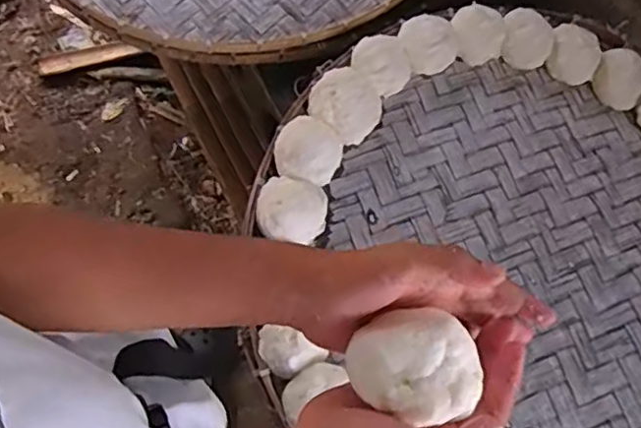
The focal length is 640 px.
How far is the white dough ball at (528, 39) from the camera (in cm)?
92.5
